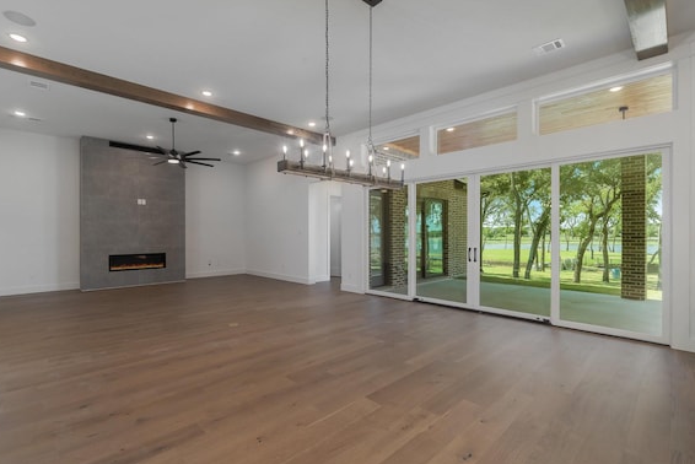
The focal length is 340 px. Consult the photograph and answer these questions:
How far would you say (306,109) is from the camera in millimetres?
6242

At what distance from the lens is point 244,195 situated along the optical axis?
35.6ft

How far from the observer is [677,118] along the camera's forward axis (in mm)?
4100

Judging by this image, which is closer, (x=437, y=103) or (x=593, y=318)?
(x=593, y=318)

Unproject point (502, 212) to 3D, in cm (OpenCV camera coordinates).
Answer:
(256, -31, 566)

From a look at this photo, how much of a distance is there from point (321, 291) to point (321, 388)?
4774 millimetres

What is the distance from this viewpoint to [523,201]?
17.9ft

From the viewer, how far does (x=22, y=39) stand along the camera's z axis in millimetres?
3866

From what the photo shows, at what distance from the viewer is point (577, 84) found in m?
4.78

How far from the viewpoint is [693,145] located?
4.00m

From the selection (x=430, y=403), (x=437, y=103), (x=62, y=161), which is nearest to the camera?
(x=430, y=403)

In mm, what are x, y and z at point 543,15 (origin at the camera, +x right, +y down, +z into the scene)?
(2066, -2288, 3698)

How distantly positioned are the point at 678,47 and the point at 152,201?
10.1 meters

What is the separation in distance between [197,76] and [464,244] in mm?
5107

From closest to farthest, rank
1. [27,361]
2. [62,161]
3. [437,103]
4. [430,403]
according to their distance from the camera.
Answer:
[430,403]
[27,361]
[437,103]
[62,161]

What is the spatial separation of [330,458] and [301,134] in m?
6.55

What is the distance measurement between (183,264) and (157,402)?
23.6 ft

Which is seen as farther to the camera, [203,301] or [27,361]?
[203,301]

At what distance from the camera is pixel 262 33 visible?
12.7ft

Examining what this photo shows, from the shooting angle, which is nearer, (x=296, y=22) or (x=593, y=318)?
(x=296, y=22)

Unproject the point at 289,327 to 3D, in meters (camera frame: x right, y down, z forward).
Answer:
(-0.84, 1.37, 4.73)

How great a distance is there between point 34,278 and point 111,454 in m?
7.76

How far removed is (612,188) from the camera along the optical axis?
469 centimetres
